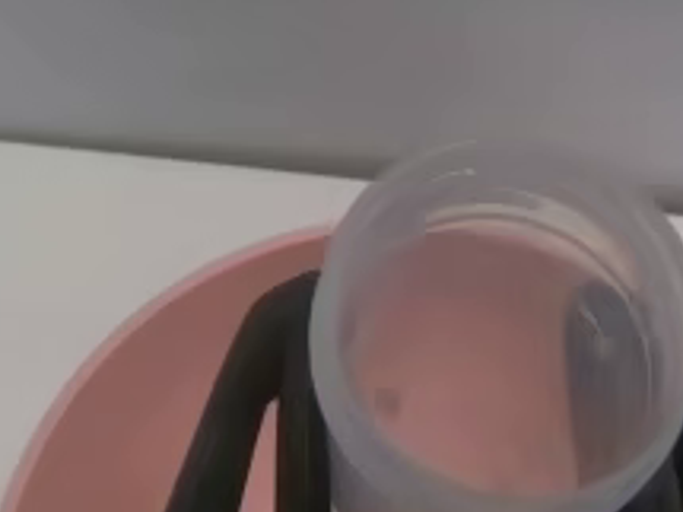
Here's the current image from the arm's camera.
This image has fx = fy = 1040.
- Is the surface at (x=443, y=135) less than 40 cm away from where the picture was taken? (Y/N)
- Y
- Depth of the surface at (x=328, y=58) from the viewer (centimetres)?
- 26.7 cm
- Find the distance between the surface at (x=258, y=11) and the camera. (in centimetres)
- 25.5 cm
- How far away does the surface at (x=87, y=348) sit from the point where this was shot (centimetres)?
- 27.9 cm
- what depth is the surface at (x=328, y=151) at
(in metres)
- 0.299 m
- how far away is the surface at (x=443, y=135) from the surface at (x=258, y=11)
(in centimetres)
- 6.2 cm
